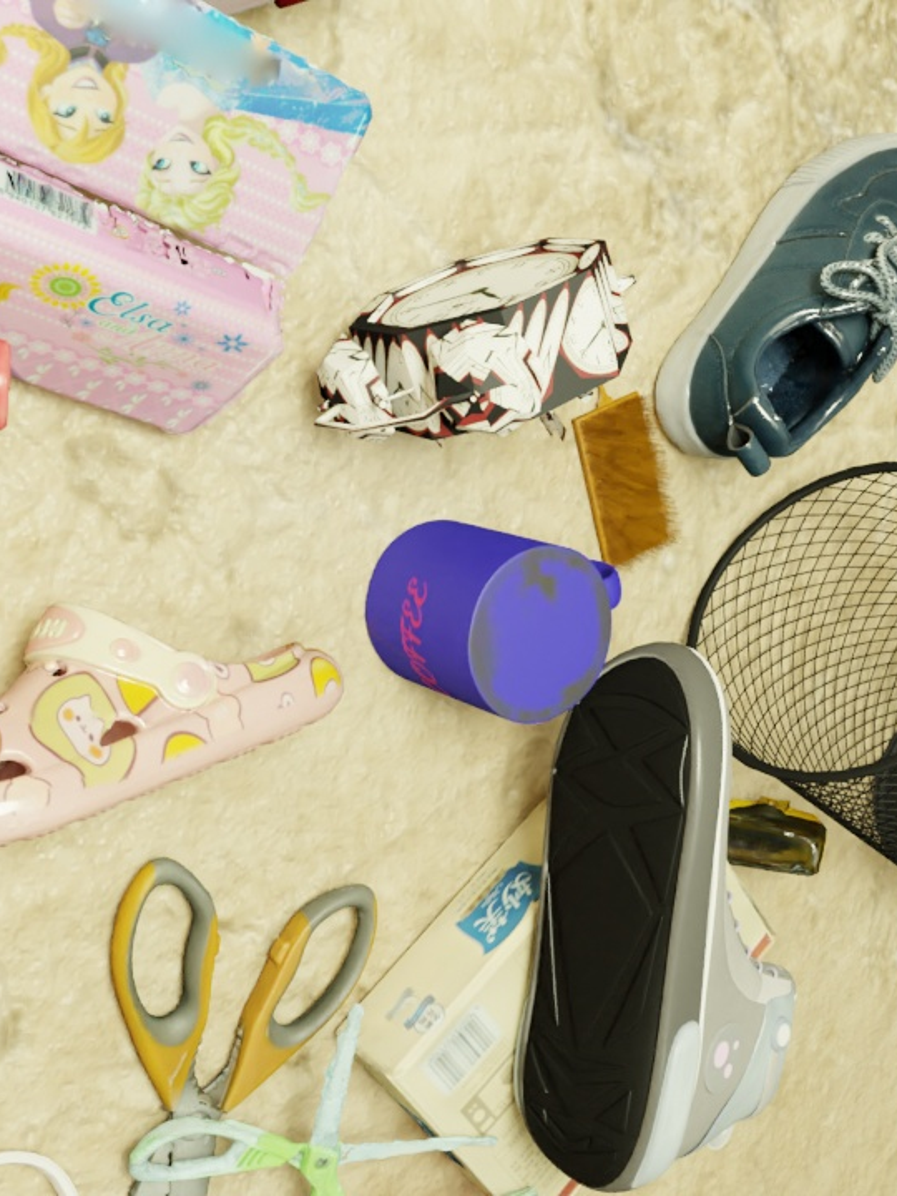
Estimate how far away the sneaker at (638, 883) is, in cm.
73.8
